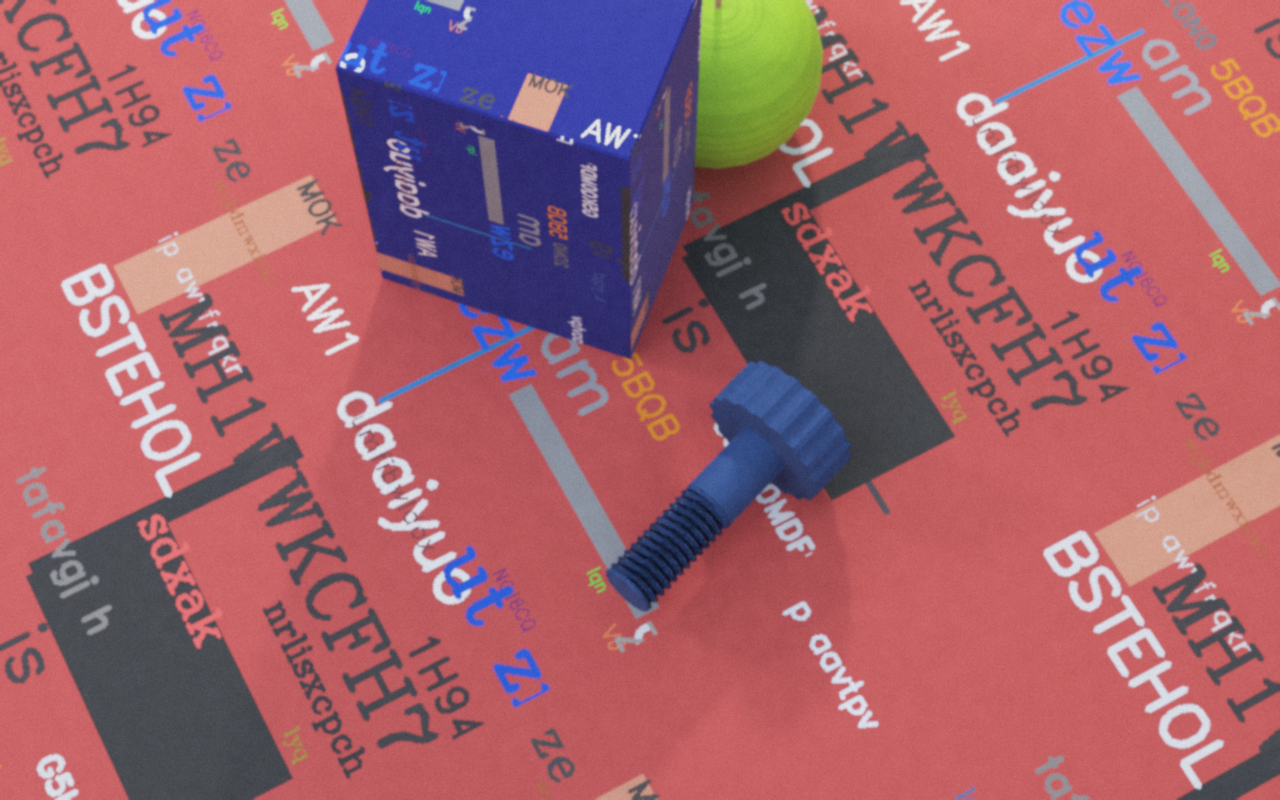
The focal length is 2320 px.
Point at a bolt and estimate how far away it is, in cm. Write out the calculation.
Position in the image: (753, 459)
Edges: (618, 592), (815, 396)
Size in pixels = √((815 - 618)² + (592 - 396)²) = 278 px
Physical size ≈ 9.2 cm
Distance from the camera = focal length × physical size / size in pixels = 2320 × 9.2 / 278 = 76.8 cm
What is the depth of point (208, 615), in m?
0.788
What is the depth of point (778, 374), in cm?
77.5
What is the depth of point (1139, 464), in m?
0.811
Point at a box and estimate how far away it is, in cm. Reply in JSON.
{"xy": [528, 153], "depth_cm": 71.3}
